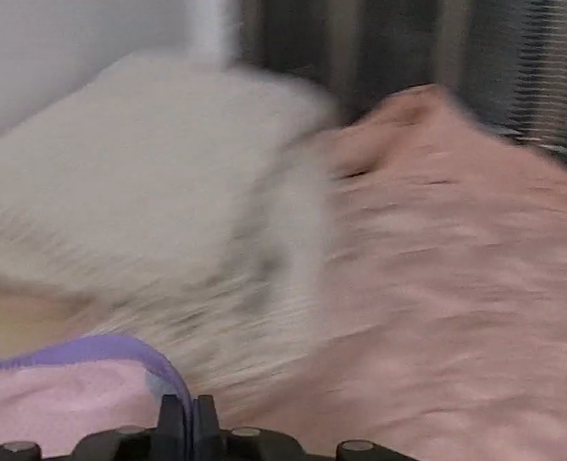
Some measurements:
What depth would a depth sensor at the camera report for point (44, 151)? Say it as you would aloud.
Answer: thirty-six centimetres
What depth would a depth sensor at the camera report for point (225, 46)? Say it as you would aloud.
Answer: seventy-six centimetres
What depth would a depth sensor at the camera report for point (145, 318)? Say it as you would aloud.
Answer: thirty centimetres
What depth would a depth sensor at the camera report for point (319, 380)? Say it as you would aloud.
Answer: thirty centimetres
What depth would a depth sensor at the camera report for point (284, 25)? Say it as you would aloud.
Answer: sixty-seven centimetres
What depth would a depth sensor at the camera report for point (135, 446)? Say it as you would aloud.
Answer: nine centimetres
